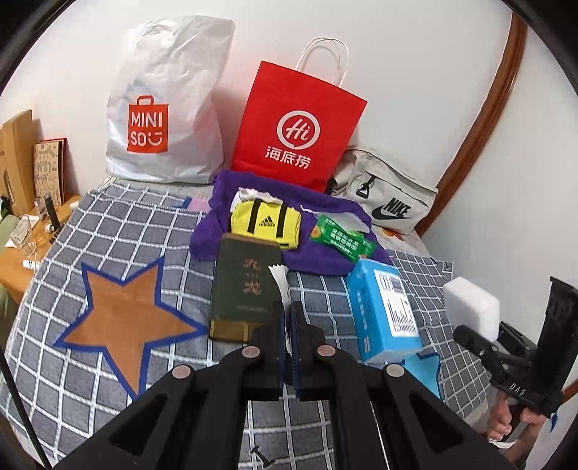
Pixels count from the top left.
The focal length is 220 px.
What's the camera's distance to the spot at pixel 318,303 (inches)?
12.9
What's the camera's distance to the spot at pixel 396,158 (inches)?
23.4
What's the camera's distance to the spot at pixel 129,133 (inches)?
10.9
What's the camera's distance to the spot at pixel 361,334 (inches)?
11.7
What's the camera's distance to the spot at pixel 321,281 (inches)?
14.2
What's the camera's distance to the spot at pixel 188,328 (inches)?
9.0
